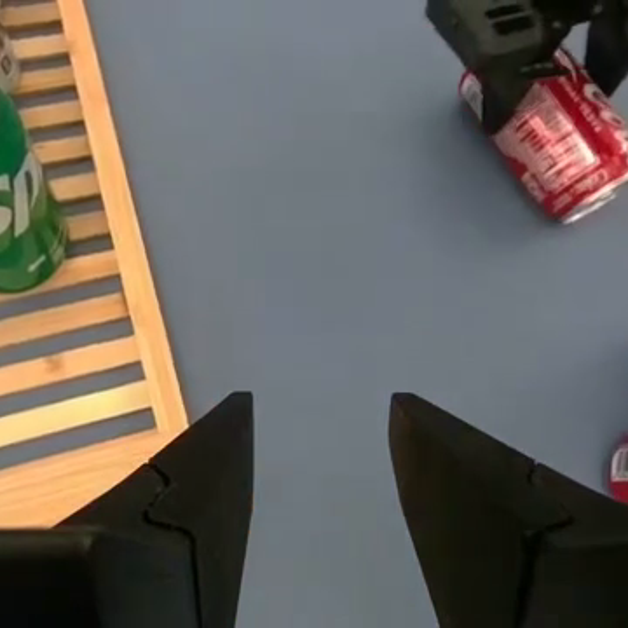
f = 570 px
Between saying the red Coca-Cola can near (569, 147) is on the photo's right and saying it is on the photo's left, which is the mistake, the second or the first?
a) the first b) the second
b) the second
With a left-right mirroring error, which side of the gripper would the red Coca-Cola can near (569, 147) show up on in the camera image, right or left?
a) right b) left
b) left
